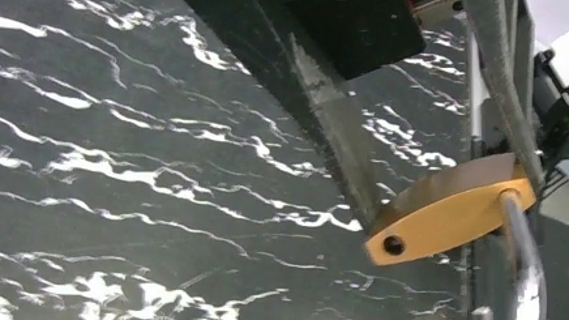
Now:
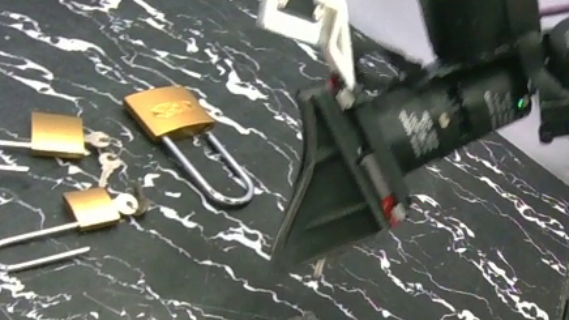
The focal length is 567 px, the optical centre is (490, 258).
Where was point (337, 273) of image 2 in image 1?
[210, 175]
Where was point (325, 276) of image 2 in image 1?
[197, 181]
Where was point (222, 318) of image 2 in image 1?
[91, 257]
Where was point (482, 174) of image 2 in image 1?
hidden
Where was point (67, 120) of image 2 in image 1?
out of view
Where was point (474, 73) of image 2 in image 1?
moved
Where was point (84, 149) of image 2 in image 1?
out of view
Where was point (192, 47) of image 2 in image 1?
out of view
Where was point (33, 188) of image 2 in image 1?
out of view
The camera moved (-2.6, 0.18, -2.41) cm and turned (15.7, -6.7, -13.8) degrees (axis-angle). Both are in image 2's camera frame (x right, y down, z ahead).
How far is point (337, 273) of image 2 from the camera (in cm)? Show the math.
In image 1: (210, 175)
Lens distortion: small
Corrected for the turn = (210, 175) rotated by (-15.7, 6.7, 13.8) degrees = (299, 277)
Disparity in x = 299 - 337 = -38 px
Pixels from centre = 299 - 490 = -191 px
Depth = (focal length × move right - pixels from centre × move ahead) / disparity = (567 × (-2.6) - (-191) × (-2.41)) / (-38) = (-1474.2 - 460.31) / (-38) = -1934.51 / (-38) = 50.9 cm
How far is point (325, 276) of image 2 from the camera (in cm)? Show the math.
In image 1: (197, 181)
Lens distortion: small
Corrected for the turn = (197, 181) rotated by (-15.7, 6.7, 13.8) degrees = (286, 280)
Disparity in x = 286 - 325 = -39 px
Pixels from centre = 286 - 490 = -204 px
Depth = (focal length × move right - pixels from centre × move ahead) / disparity = (567 × (-2.6) - (-204) × (-2.41)) / (-39) = (-1474.2 - 491.64) / (-39) = -1965.84 / (-39) = 50.4 cm
